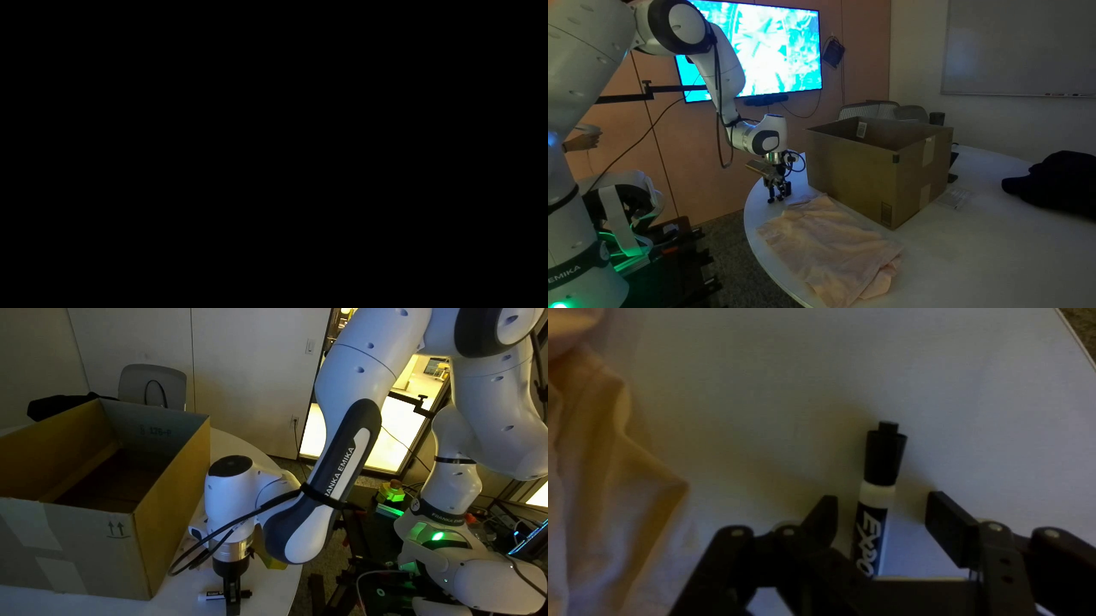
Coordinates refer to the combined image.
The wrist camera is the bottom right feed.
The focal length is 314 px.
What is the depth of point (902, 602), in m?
0.08
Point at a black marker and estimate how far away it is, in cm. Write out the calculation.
Position in the image: (884, 457)
Edges: (859, 495), (892, 501)
Size in the image = √((892 − 859)² + (501 − 495)²) = 34 px
Real size ≈ 1.6 cm
Distance = focal length × real size / size in the image = 314 × 1.6 / 34 = 14.8 cm
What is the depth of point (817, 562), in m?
0.10
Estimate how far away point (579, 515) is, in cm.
14.2
